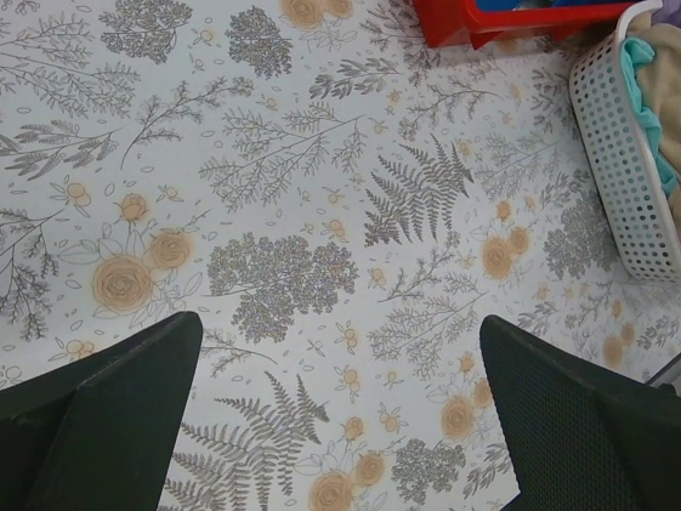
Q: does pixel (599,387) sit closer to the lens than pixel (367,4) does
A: yes
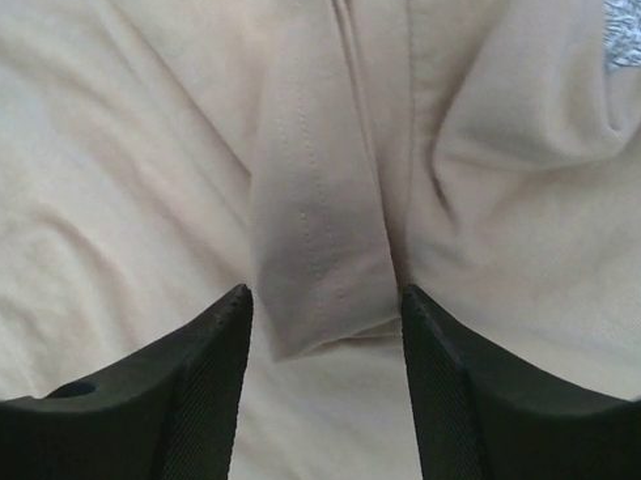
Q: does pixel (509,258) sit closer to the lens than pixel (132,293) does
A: yes
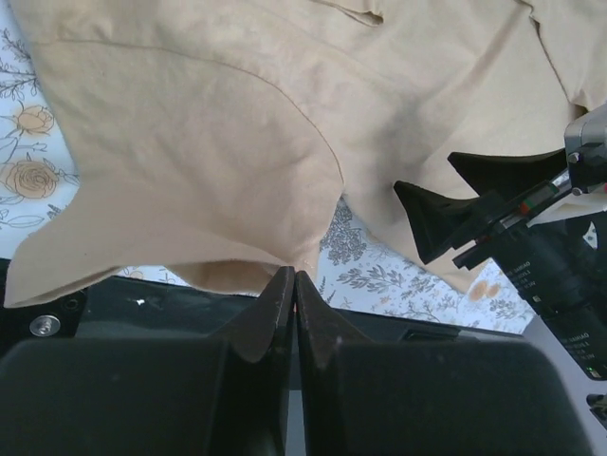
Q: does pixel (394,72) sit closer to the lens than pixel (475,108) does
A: yes
